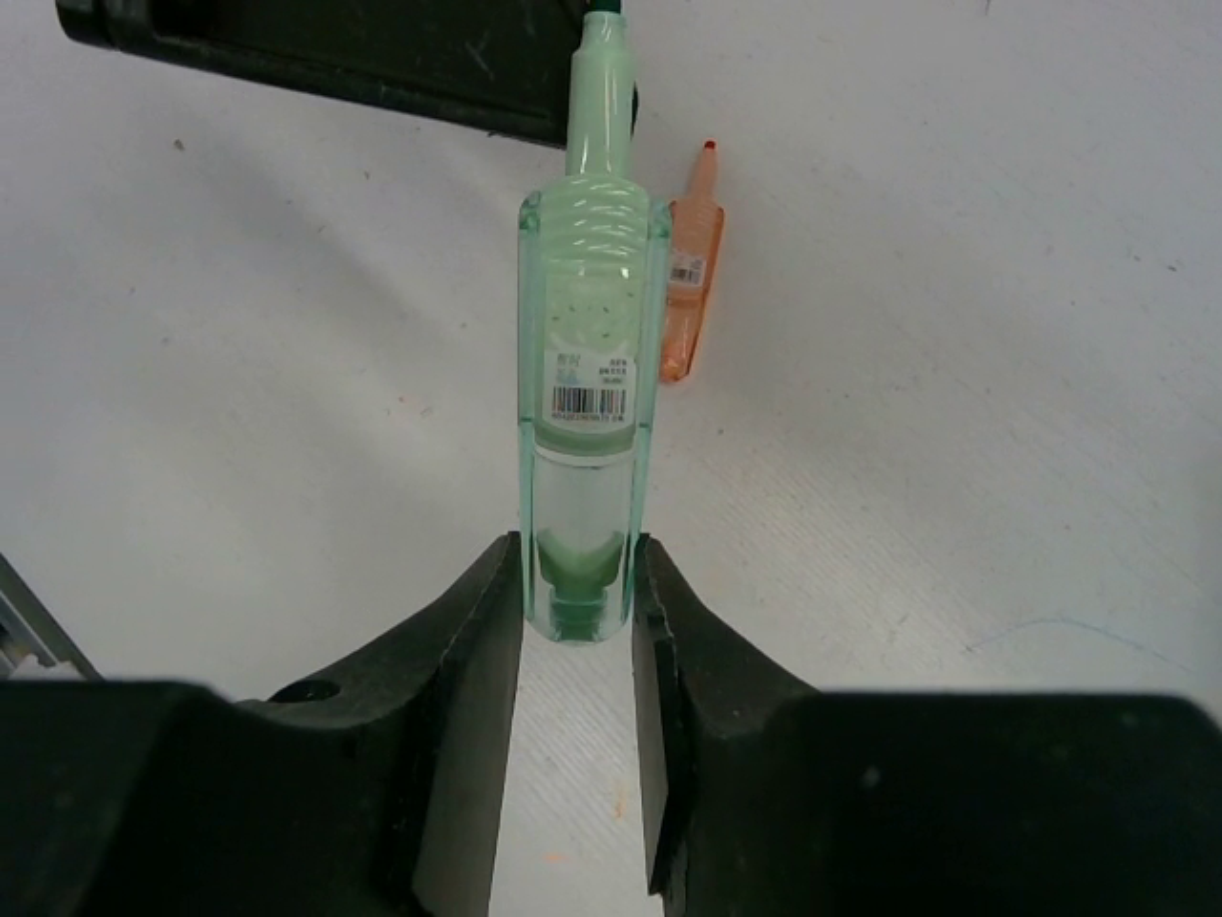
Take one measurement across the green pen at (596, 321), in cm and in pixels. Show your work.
Physical size ≈ 2.6 cm
Endpoints: (518, 321), (663, 321)
Apparent size = 663 - 518 = 145 px
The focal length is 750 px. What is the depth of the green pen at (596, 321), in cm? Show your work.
Depth = focal length × physical size / apparent size = 750 × 2.6 / 145 = 13.4 cm
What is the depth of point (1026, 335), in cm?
33.2
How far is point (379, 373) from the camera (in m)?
0.361
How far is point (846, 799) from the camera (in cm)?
3.2
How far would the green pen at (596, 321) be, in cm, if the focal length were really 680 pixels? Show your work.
Depth = focal length × physical size / apparent size = 680 × 2.6 / 145 = 12.2 cm
